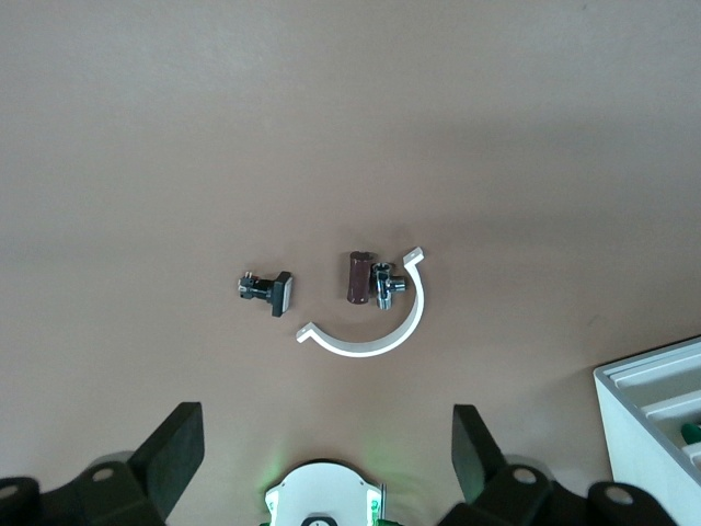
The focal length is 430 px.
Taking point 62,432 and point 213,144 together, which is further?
point 62,432

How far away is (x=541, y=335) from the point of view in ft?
1.93

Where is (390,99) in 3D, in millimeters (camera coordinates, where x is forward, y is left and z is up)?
(463, -40, 184)

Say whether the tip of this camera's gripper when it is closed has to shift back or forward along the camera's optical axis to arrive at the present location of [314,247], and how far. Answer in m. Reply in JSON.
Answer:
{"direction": "forward", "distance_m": 0.365}

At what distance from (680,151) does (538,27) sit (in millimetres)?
228

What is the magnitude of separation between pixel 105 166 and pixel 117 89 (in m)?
0.09

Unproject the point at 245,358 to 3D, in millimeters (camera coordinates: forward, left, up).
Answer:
(593, 151, -128)

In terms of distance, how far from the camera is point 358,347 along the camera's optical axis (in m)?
0.58

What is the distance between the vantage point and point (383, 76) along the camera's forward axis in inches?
17.87

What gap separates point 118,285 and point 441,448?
0.53 meters

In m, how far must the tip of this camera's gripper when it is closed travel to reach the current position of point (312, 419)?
0.51

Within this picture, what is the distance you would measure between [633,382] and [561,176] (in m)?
0.32

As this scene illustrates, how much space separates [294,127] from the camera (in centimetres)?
47.3

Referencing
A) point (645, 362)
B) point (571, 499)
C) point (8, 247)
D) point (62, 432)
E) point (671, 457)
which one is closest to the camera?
point (571, 499)

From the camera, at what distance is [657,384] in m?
0.59

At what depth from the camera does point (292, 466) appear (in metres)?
0.68

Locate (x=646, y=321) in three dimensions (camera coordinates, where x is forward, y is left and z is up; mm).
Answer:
(582, -405, -75)

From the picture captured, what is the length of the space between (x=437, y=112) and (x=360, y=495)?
0.57 metres

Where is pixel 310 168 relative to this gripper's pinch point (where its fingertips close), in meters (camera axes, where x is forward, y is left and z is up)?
(0.327, 0.040, 0.177)

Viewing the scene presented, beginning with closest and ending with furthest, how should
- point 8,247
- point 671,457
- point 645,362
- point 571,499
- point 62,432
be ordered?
point 571,499, point 671,457, point 8,247, point 645,362, point 62,432

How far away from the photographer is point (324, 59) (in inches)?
17.57

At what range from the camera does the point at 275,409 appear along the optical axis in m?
0.63

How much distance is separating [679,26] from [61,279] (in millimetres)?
769

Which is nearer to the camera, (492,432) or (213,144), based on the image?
(213,144)

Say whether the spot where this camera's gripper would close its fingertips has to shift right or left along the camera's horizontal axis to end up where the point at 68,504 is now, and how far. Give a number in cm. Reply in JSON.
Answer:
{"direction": "left", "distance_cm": 5.7}

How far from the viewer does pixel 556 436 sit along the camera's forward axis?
26.07 inches

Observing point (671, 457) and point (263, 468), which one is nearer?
point (671, 457)
